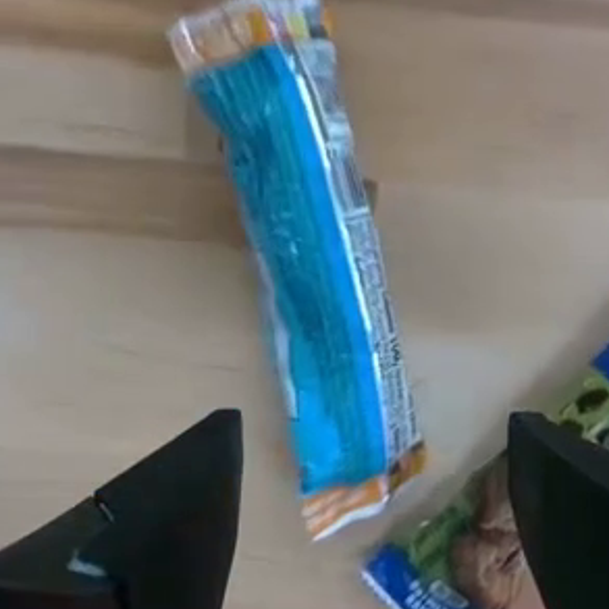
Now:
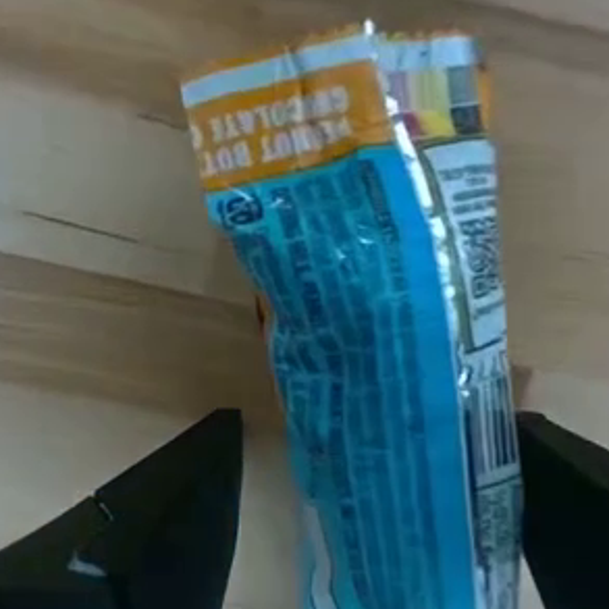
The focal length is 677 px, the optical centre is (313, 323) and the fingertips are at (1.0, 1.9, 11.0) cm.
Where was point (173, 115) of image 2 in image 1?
[154, 60]
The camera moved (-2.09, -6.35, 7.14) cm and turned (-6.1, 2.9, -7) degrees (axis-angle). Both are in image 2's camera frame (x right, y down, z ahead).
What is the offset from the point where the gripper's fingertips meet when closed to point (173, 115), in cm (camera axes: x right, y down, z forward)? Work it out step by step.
Same point in image 1: (154, 60)
Lens distortion: small
Corrected for the turn = (154, 60) rotated by (6.1, -2.9, 7) degrees = (148, -52)
Parallax in y = -52 - 115 = -167 px
Pixels from centre = -52 - 323 = -375 px
Depth = (focal length × move down - pixels from centre × move ahead) / parallax = (677 × (-6.35) - (-375) × 7.14) / (-167) = (-4298.95 - (-2677.5)) / (-167) = -1621.45 / (-167) = 9.7 cm
Right of the camera = (x - centre x) × depth / focal length = (173 - 313) × 9.7 / 677 = -2.0 cm
Down from the camera = (y - centre y) × depth / focal length = (115 - 323) × 9.7 / 677 = -3.0 cm
Offset = (right, down, depth) - fingertips = (-2.0, -3.0, 9.7) - (1.0, 1.9, 11.0) = (-3.0, -4.9, -1.3) cm
Would the fingertips close on that exact spot? no
